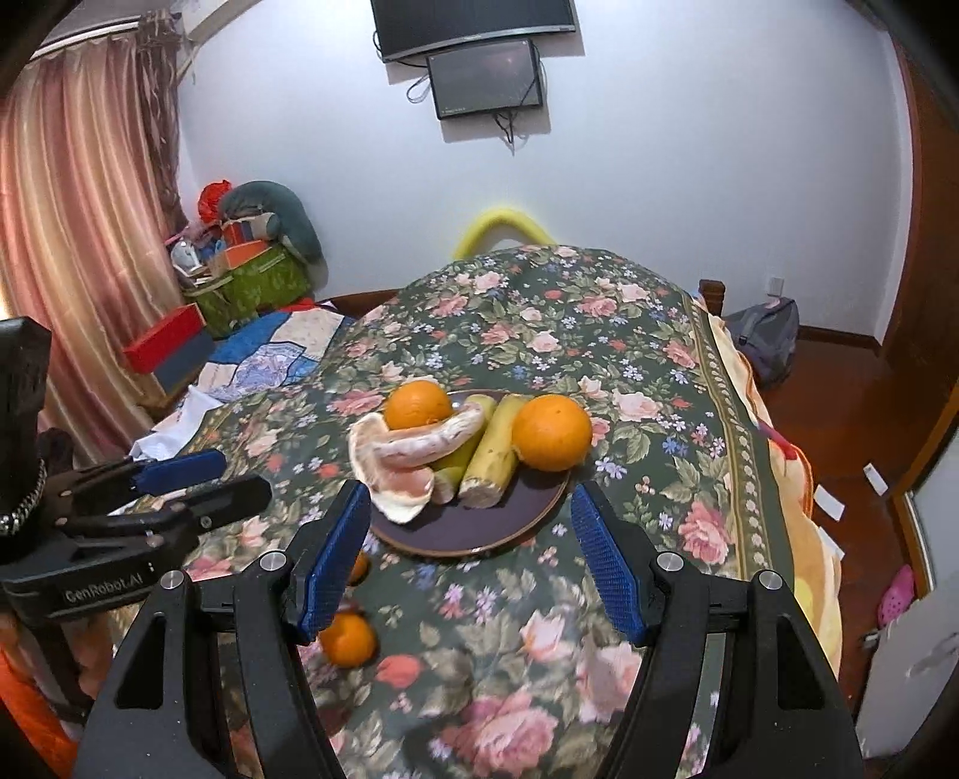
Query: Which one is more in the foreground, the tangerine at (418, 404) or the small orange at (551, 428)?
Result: The small orange, by the look of it.
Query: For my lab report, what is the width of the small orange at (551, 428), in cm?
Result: About 6.2 centimeters, judging by the image.
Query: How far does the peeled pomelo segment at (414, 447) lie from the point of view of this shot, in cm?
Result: Depth: 27.8 centimeters.
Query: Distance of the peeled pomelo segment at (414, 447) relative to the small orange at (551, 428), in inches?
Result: 4.1 inches or so.
